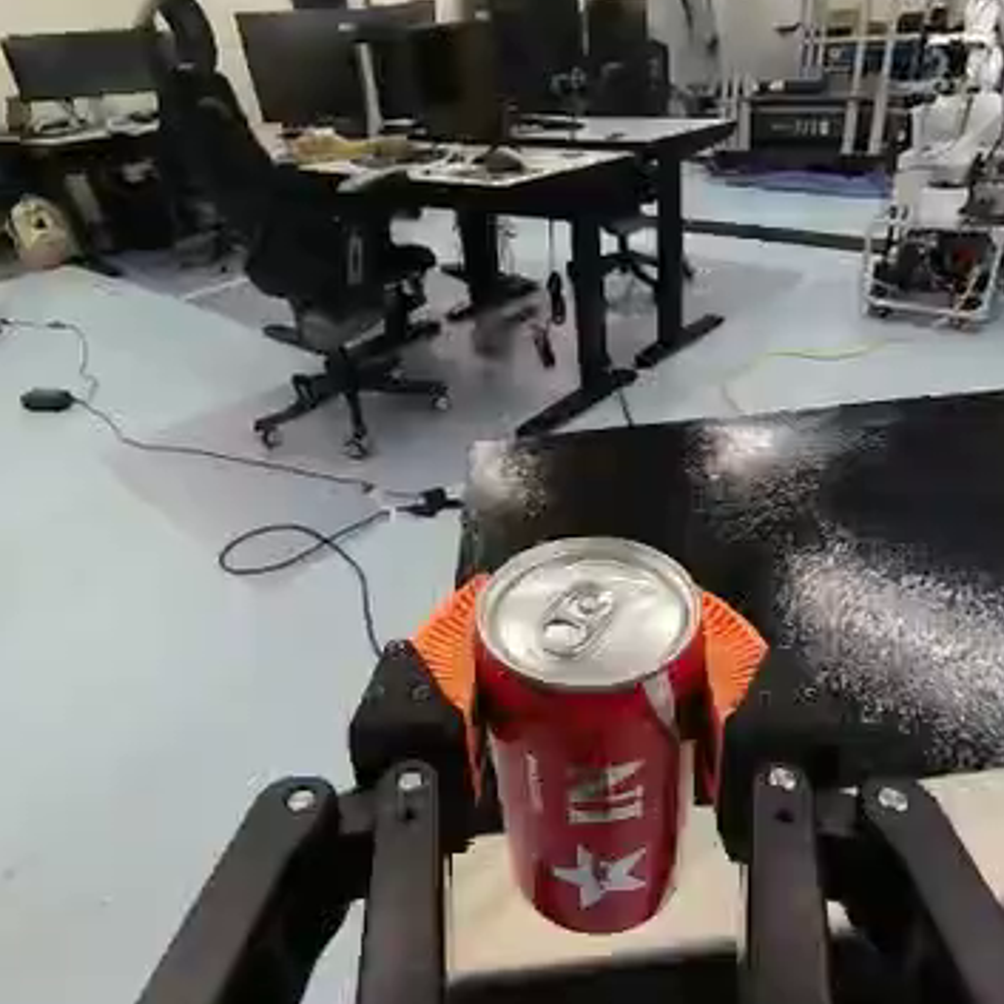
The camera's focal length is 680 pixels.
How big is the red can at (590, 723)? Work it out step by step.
Physical size ≈ 11.2 cm
Edge pixels: (590, 538), (590, 931)
Size in pixels = 931 - 538 = 393 px
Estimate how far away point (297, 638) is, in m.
1.50
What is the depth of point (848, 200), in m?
4.50
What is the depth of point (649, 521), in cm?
45.6
